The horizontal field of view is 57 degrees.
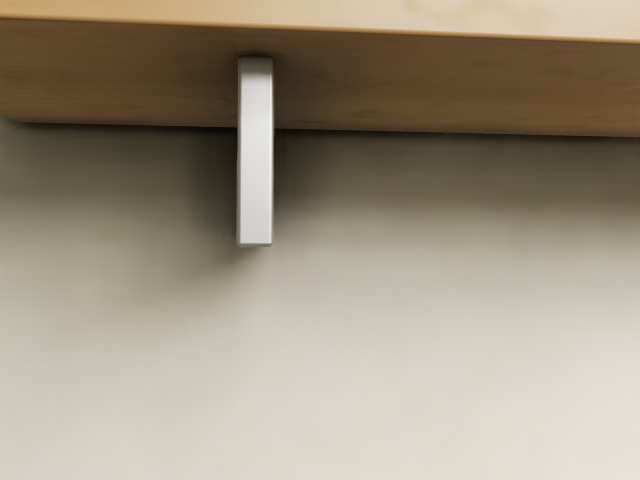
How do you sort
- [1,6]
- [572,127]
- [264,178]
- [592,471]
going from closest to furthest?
[1,6]
[264,178]
[572,127]
[592,471]

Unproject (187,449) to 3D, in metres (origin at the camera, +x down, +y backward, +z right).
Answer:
(0.143, -0.406, -0.090)

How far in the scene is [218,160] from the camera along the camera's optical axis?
407 millimetres

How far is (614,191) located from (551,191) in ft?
0.158

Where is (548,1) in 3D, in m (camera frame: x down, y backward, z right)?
(-0.089, -0.221, 0.085)

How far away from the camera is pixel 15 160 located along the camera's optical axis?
1.290 ft

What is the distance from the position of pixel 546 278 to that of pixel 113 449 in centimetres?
32.5

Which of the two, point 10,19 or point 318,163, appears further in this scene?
point 318,163

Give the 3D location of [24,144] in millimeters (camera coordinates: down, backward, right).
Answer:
(-63, -394, -196)

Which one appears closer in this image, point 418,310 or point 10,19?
point 10,19

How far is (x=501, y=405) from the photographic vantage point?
1.404 feet

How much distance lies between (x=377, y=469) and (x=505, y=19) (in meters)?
0.316

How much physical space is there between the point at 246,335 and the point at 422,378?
0.421ft

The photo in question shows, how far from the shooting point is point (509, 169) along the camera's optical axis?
427 millimetres

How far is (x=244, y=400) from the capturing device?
41.0 centimetres

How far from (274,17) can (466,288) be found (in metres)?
0.271

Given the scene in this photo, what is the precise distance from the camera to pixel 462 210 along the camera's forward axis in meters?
0.424

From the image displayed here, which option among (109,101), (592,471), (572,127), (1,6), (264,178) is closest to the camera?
(1,6)

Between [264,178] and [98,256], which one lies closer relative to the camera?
[264,178]

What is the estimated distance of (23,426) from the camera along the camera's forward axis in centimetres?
39.5

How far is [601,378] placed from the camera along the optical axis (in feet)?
1.429

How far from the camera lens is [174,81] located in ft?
0.931

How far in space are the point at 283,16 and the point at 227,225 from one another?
0.214 meters
